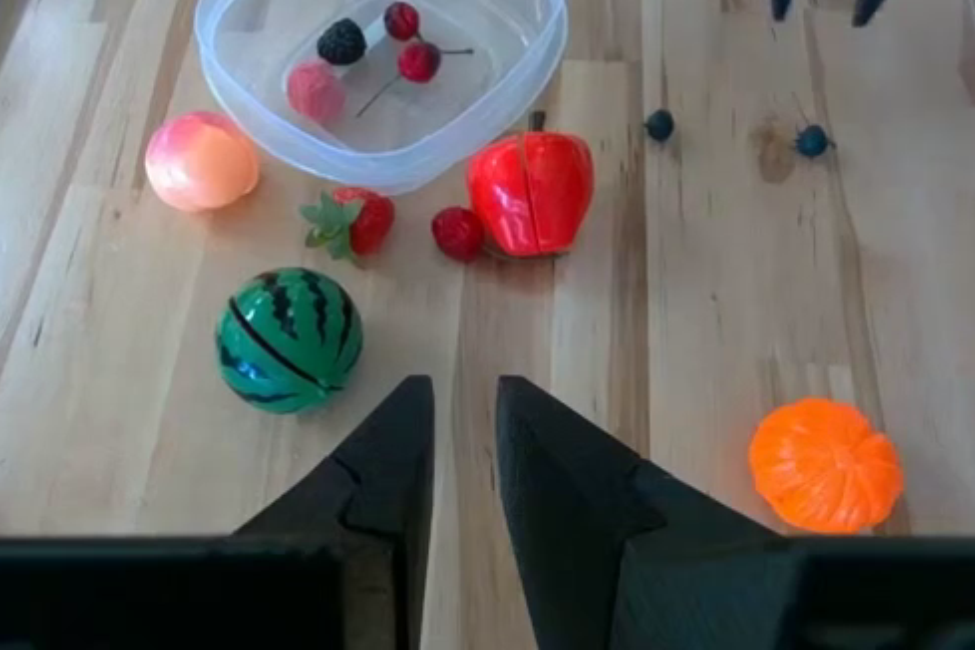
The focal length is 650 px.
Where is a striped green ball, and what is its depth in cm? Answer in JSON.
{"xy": [290, 329], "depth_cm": 25.1}
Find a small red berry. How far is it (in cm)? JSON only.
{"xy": [455, 228], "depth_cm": 30.6}
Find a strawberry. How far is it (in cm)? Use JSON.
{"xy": [353, 218], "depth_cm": 30.4}
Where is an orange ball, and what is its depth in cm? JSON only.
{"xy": [202, 154], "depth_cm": 30.9}
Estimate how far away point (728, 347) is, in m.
0.292
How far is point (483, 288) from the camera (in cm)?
31.2
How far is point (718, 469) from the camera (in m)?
0.273
